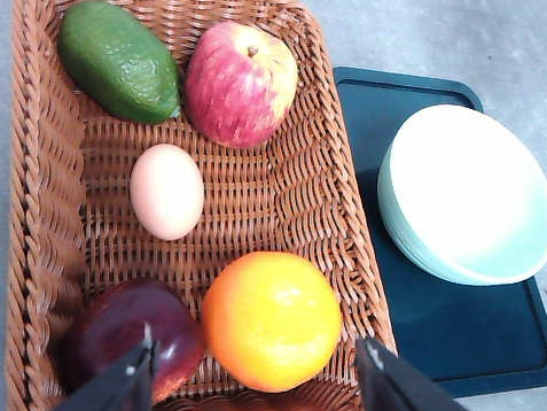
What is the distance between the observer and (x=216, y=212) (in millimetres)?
349

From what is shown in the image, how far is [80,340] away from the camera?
0.784 ft

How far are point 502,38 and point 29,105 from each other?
48.5cm

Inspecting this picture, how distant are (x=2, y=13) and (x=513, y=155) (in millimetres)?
389

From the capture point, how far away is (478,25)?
0.559 m

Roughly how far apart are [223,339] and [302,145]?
152 mm

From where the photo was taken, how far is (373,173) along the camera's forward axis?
1.398 ft

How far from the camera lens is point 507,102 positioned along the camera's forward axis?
1.720ft

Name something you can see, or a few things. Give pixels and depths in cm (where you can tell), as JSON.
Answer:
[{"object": "dark red fruit", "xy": [135, 332]}, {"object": "avocado", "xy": [118, 60], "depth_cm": 30.8}, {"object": "egg", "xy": [165, 192], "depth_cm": 29.8}]

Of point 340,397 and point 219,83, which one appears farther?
point 219,83

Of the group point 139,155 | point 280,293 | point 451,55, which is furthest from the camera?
point 451,55

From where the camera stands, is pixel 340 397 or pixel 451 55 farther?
pixel 451 55

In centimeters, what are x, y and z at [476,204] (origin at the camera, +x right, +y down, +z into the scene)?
(16.6, 0.0, 43.2)

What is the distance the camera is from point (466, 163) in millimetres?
432

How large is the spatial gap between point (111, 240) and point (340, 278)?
0.141m

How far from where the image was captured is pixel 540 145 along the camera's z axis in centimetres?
51.7

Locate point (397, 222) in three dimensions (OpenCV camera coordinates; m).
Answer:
(0.084, 0.011, 0.354)

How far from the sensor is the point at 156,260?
31.9cm
